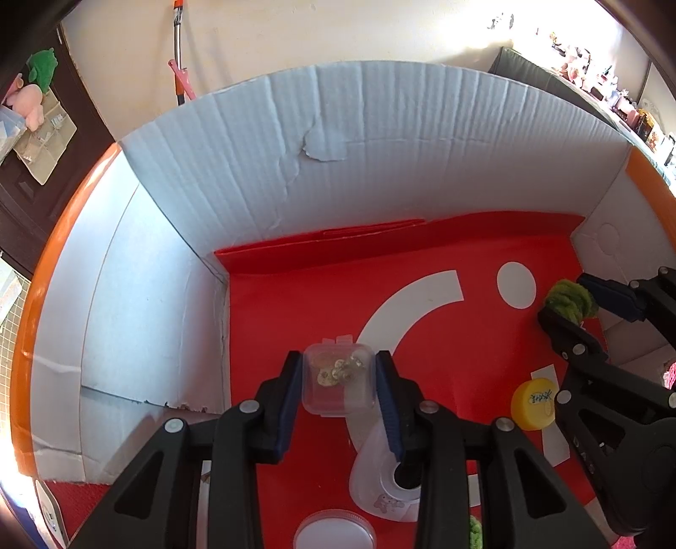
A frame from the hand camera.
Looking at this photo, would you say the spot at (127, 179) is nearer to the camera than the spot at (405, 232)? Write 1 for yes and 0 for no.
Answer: 1
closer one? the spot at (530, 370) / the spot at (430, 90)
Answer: The spot at (430, 90) is closer.
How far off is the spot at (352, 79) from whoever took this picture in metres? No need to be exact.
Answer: 0.07 meters from the camera.
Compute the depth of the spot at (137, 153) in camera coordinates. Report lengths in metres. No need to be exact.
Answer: Its depth is about 0.07 meters.
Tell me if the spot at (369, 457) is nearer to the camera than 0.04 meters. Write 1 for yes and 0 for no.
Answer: 0
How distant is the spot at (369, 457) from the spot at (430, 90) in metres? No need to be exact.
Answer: That's roughly 0.15 meters.
